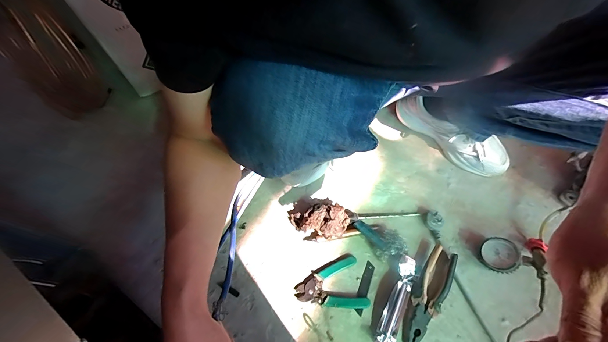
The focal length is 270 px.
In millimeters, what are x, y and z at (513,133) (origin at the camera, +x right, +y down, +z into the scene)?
(368, -66, 478)

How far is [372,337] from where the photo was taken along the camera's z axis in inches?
18.87

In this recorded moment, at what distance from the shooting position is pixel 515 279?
524mm

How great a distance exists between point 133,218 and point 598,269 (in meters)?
0.70

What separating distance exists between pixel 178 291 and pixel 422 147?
60.8 cm

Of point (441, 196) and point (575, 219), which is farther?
point (441, 196)

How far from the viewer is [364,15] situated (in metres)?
0.20

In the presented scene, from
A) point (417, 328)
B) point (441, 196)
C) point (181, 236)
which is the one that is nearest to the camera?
point (181, 236)

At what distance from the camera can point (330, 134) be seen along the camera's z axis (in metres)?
0.25

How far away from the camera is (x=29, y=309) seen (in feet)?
2.05

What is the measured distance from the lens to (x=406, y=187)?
0.63 meters

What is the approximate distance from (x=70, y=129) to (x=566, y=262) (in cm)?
97.4

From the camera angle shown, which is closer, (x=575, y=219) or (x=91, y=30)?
(x=575, y=219)

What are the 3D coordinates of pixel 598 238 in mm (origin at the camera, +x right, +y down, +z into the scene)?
(216, 49, 199)

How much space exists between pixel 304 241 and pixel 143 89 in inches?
23.93

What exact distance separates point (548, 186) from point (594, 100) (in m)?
0.36

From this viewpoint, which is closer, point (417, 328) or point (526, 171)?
point (417, 328)

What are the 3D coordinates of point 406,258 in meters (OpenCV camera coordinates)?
(0.201, 0.172, 0.536)

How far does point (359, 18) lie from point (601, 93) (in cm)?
34.8

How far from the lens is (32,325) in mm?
626

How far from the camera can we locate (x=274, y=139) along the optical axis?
0.23 m

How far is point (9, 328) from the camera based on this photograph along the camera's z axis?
597mm

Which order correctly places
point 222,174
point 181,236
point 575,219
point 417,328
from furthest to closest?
1. point 417,328
2. point 222,174
3. point 181,236
4. point 575,219
